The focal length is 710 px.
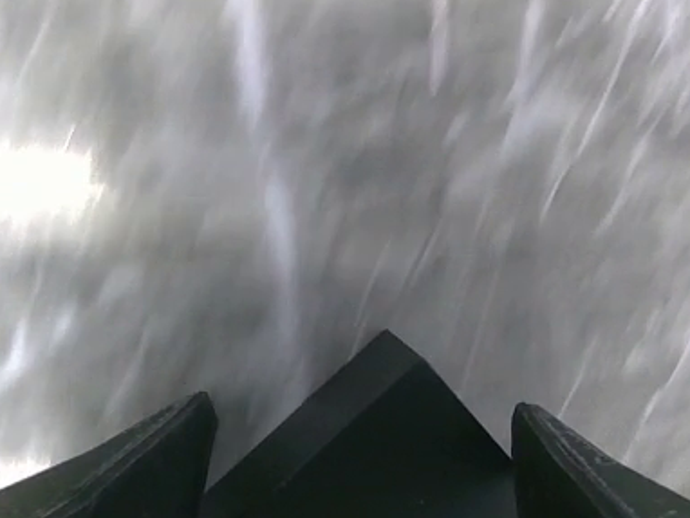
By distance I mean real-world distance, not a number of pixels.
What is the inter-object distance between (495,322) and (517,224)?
2.3 cm

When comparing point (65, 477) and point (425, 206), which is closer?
point (65, 477)

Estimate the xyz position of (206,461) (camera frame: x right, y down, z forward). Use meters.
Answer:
(-0.029, 0.043, 0.148)

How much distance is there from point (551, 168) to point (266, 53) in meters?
0.069

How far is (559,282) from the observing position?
0.168 m

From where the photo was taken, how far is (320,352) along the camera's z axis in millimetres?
157

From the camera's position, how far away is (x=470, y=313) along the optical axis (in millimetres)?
164

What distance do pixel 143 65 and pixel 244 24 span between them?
0.021m

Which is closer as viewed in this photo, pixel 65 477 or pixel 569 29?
pixel 65 477

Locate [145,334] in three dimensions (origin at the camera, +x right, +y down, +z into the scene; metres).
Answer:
(-0.041, 0.016, 0.149)

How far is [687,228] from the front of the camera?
0.174 meters

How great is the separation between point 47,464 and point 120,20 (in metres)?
0.090

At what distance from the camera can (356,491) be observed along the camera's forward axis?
135 mm

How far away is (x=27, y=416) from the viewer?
146 mm

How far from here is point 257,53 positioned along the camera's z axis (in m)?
0.147

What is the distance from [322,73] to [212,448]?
0.275 feet

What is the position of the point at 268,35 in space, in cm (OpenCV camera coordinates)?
(-1.5, -4.4, 14.7)

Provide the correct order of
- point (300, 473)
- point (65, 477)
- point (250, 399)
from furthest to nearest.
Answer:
point (250, 399) → point (300, 473) → point (65, 477)

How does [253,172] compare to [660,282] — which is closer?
[253,172]

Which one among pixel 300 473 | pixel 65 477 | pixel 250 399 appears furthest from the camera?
pixel 250 399

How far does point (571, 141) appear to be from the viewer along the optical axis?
0.539 feet

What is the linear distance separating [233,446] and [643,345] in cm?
10.5

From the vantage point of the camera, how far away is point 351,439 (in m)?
0.134
